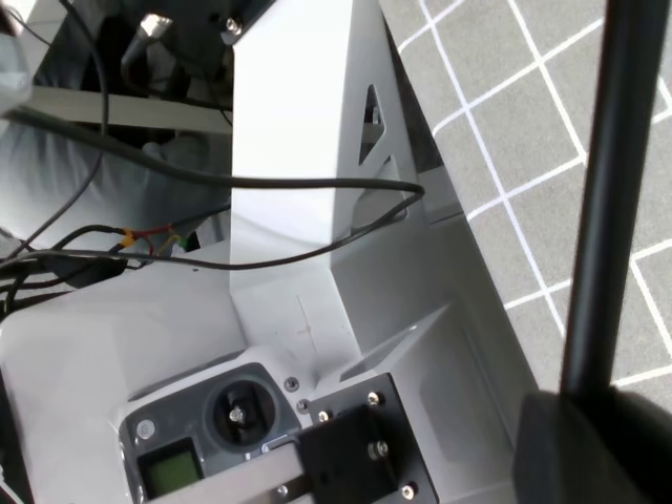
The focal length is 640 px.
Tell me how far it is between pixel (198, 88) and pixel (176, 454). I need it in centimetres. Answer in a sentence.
The distance separating pixel (198, 88) and pixel (176, 454) is roughly 126.7 centimetres.
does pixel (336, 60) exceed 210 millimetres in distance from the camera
yes
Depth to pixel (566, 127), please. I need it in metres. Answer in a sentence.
The camera is separated from pixel (566, 127) by 0.291 metres.
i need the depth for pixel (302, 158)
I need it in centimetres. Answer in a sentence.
The z-distance from the camera to pixel (302, 158) is 45.3 centimetres.
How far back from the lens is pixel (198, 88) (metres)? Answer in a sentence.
In this image, the depth of pixel (198, 88) is roughly 1.576 metres.
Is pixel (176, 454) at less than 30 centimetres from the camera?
no
